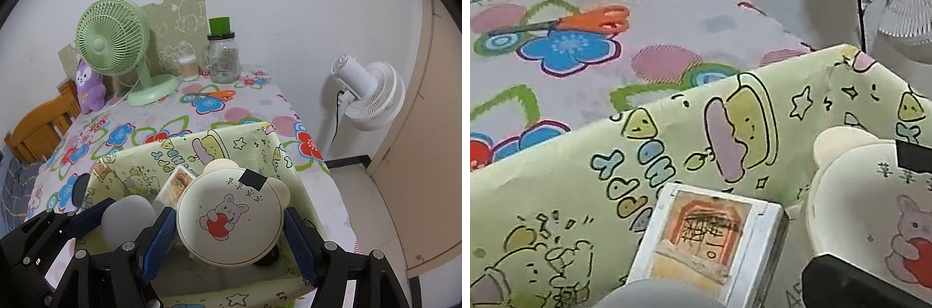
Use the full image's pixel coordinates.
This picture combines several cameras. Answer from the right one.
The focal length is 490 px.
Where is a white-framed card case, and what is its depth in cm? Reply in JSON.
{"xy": [707, 250], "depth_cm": 15.6}
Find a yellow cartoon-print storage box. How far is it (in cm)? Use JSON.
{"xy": [562, 205], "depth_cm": 15.8}
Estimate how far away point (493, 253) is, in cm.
15.7
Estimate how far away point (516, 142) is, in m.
0.303
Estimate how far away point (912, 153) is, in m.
0.139
